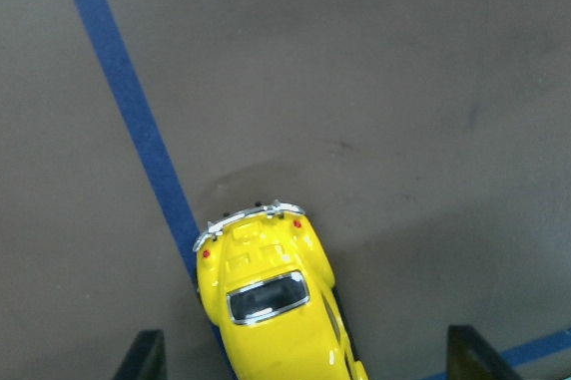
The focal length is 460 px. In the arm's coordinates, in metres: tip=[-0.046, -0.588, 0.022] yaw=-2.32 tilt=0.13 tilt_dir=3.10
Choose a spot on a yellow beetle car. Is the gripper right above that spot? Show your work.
Yellow beetle car: pixel (277, 331)
Spot straight below the gripper: (302, 337)
Error right in the image ~ -0.010 m
Error up in the image ~ 0.012 m
Image right, in the arm's axes = (cos(yaw), sin(yaw)) = (cos(-2.32), sin(-2.32)) = (-0.681, -0.732)
Image up, in the arm's axes = (-sin(yaw), cos(yaw)) = (0.732, -0.681)
Move = error right * image right + error up * image up = -0.010 * (-0.681, -0.732) + 0.012 * (0.732, -0.681) = (0.016, -0.001) m
Target = tip + move = (-0.046, -0.588) + (0.016, -0.001) = (-0.030, -0.589) m
Length of the move = sqrt(0.016**2 + (-0.001)**2) = 0.016 m
Lined up (within 0.02 m)? 0.016 < 0.02, so yes
